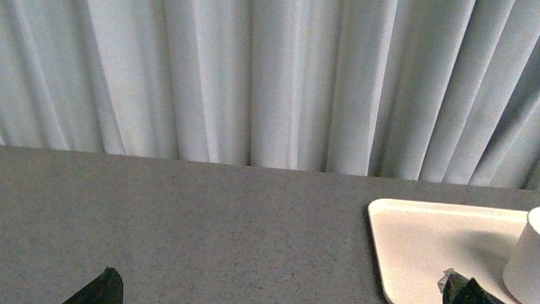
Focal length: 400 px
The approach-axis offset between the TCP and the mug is 221 mm.
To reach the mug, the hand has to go right.
